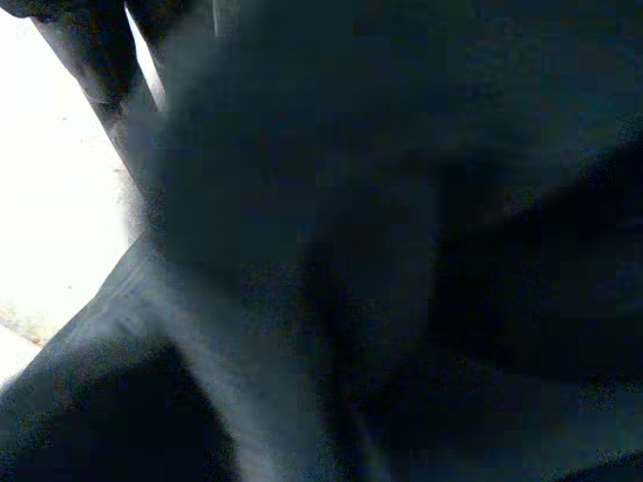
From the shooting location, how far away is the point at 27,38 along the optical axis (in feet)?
1.295

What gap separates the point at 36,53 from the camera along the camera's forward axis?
0.397m

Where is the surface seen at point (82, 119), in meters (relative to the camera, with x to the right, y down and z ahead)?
(-0.213, -0.109, 0.407)

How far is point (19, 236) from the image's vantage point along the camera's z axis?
397mm

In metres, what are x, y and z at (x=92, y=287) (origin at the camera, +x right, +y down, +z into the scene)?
(-0.208, 0.043, 0.413)

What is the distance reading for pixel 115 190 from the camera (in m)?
0.416

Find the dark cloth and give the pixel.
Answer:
[434, 255]

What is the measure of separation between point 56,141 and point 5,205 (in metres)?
0.071

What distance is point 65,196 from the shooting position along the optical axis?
406 millimetres

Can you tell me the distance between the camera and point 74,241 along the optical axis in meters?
0.408

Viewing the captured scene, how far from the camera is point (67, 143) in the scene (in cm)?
40.5

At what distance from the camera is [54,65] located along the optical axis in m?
0.401
